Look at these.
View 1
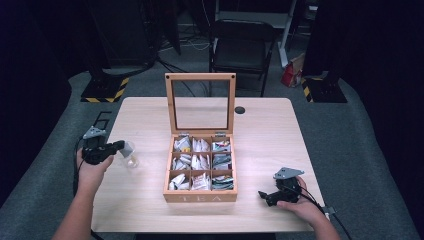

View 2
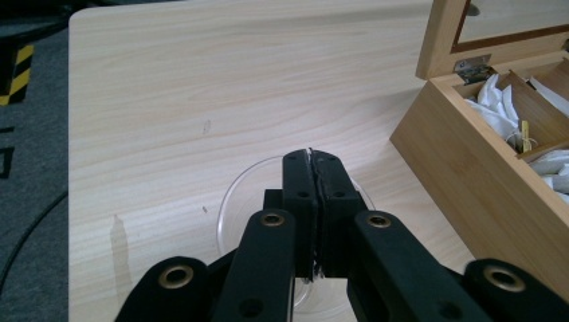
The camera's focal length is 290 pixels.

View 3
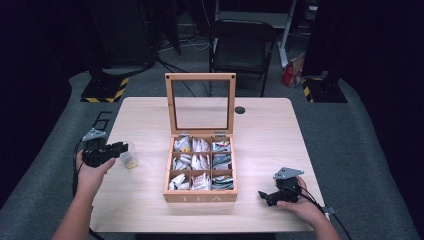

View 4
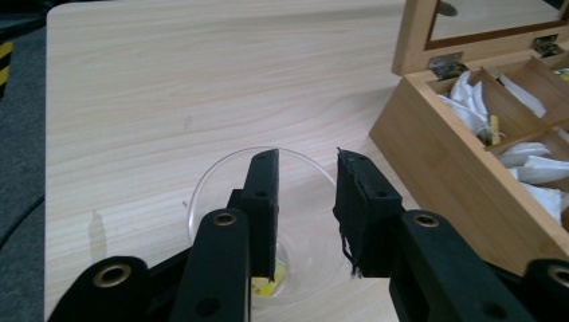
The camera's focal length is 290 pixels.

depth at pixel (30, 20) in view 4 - 127.3 cm
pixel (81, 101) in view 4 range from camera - 26.5 cm
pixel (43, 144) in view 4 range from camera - 94.5 cm
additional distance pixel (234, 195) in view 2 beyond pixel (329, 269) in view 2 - 14.6 cm
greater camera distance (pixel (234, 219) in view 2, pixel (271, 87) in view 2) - pixel (271, 87) in view 2
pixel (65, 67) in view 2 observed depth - 117.5 cm
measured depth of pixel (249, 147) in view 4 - 24.1 cm
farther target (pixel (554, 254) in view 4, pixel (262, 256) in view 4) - pixel (554, 254) in view 4
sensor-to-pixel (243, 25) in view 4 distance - 36.8 cm
